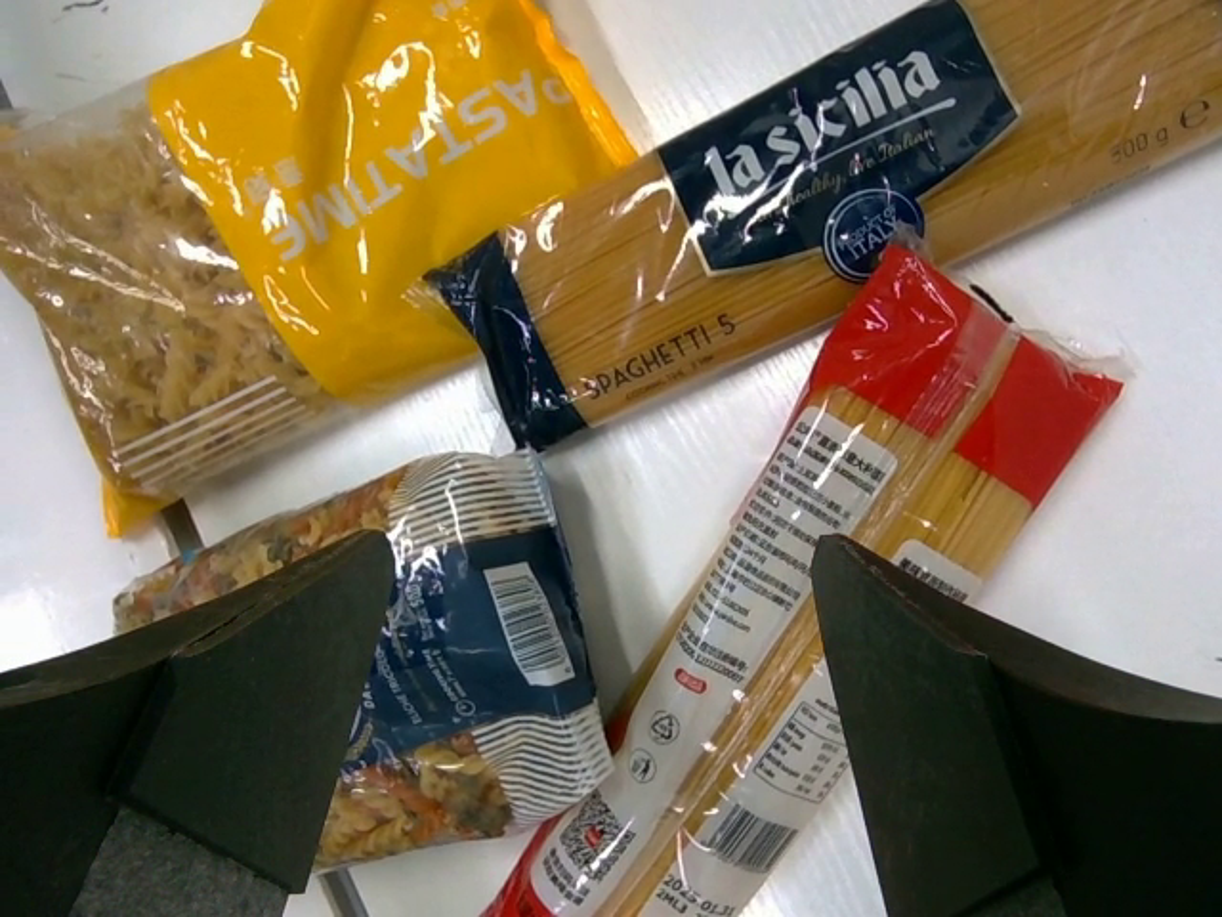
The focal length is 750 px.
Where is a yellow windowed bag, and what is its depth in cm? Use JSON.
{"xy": [222, 230], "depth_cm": 26.5}
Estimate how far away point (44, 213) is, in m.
0.283
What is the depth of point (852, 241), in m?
0.241
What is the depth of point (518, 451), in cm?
26.7
